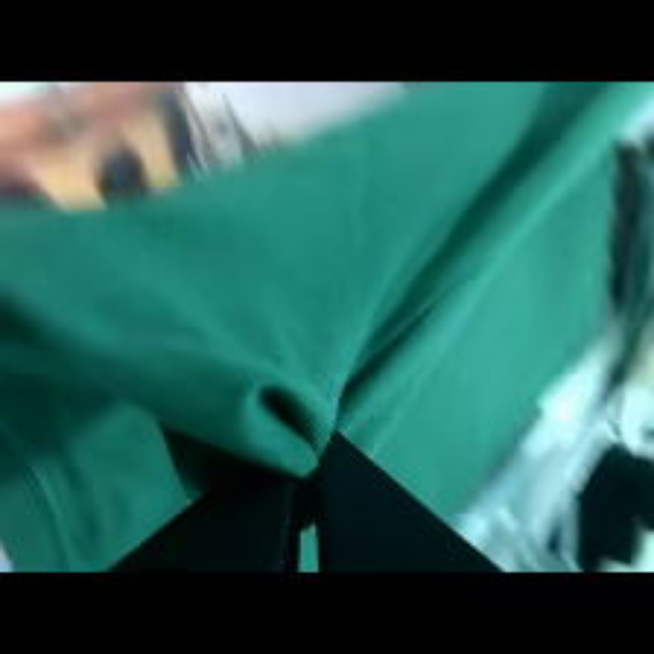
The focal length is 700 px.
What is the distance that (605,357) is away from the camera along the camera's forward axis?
80.8cm

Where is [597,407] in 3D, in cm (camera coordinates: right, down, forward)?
(34.4, 8.1, 82.5)

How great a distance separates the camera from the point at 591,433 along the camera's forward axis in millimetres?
812

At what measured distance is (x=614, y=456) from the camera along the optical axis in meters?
0.78

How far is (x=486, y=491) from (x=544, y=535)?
0.14 m

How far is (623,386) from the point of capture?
0.88 m

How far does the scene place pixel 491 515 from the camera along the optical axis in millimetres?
629

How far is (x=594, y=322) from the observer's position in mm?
756

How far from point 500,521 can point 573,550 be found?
0.689ft

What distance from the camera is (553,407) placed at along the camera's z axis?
708 millimetres

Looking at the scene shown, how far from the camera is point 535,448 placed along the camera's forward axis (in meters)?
0.69

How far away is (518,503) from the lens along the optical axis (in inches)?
26.67

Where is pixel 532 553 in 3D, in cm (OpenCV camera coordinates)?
(22.6, 21.4, 69.5)

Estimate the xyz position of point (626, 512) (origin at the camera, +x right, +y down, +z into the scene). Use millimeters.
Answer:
(341, 185, 745)
